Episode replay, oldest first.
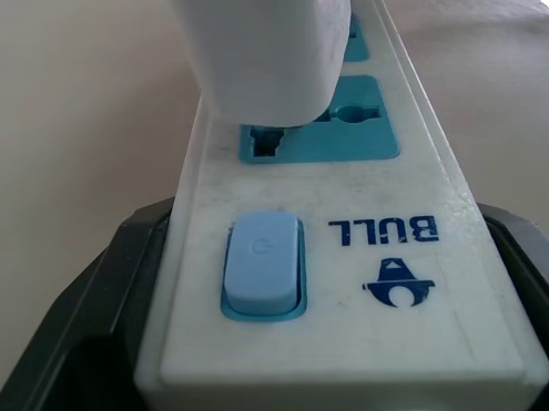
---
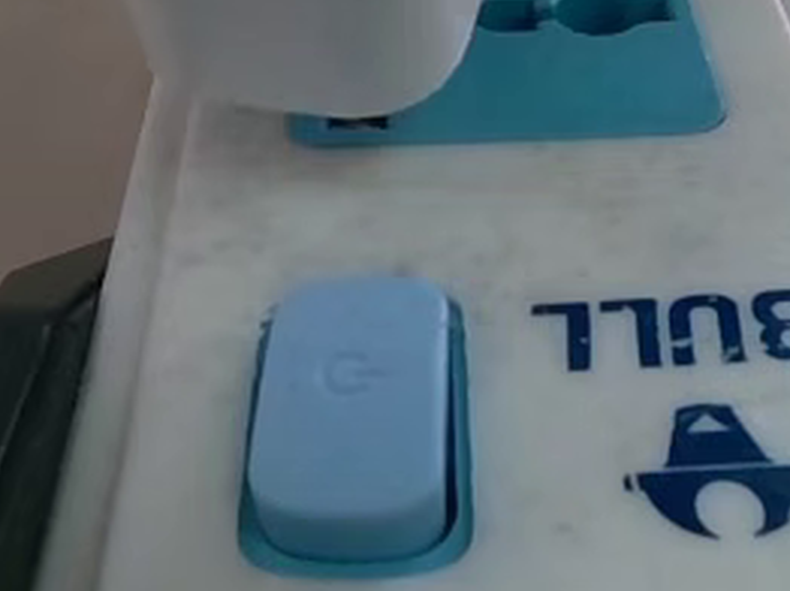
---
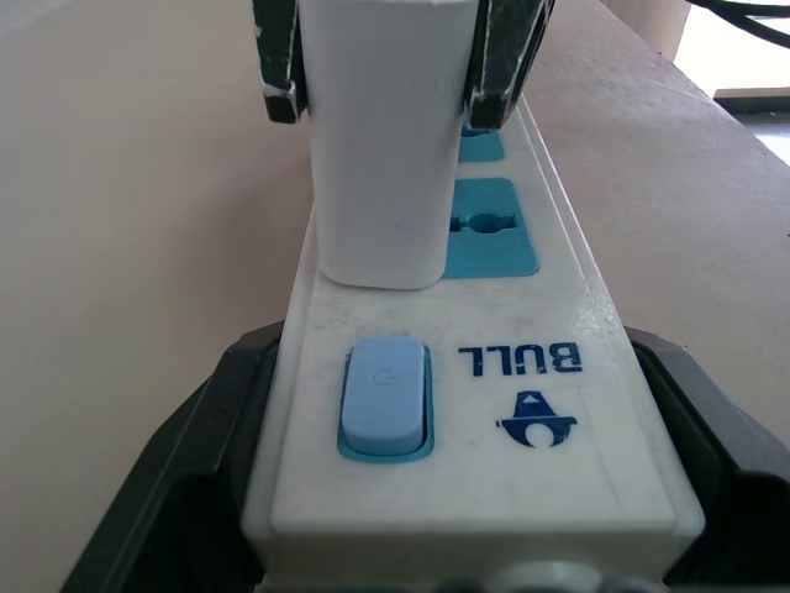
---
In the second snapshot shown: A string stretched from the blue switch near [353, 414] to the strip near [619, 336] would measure 18mm.
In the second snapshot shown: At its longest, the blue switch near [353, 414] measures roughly 18mm.
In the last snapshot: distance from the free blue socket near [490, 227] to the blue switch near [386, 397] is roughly 50mm
